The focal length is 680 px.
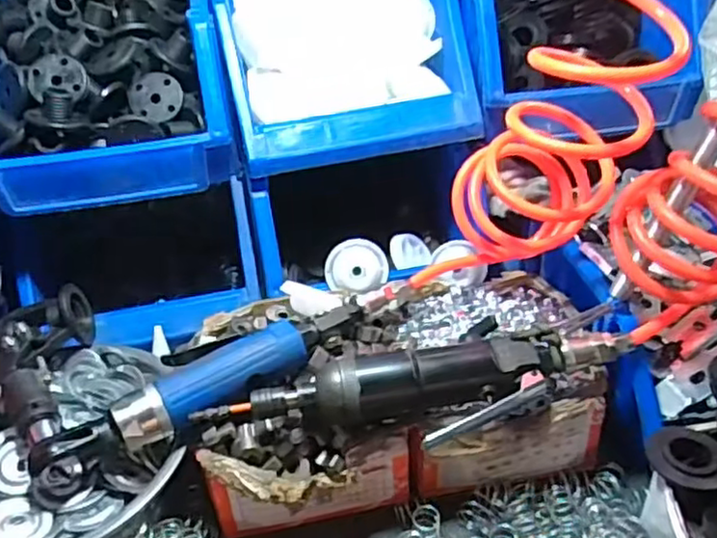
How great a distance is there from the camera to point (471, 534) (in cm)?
44.8

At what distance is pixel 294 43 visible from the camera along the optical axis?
2.301ft

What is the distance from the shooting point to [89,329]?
0.525 metres

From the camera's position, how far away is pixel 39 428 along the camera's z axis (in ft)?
1.346

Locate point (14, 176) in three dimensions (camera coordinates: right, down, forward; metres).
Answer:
(-0.259, -0.069, 0.513)

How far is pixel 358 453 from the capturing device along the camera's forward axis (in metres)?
0.428

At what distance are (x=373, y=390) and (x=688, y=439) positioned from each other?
190 mm

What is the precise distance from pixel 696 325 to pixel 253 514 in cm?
32.6

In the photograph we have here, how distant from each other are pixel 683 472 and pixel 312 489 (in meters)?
0.218

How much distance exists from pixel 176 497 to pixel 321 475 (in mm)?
110

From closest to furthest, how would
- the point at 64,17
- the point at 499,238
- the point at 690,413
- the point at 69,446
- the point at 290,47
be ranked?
the point at 69,446 < the point at 690,413 < the point at 499,238 < the point at 64,17 < the point at 290,47

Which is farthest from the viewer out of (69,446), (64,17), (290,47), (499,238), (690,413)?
(290,47)

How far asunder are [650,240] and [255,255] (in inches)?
12.48

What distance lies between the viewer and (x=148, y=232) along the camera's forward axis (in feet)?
2.325

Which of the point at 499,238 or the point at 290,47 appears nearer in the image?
the point at 499,238

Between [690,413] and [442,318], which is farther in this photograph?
[442,318]

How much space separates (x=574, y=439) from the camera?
1.524ft

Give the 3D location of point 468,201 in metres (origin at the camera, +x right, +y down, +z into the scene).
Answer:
(0.084, -0.052, 0.517)

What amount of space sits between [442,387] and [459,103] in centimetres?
26.4

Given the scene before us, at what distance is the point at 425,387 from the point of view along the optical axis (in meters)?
0.413

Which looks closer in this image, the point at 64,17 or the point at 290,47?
the point at 64,17

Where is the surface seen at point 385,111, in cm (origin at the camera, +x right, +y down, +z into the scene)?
(2.3, -13.2, 56.8)

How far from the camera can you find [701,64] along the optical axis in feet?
1.883
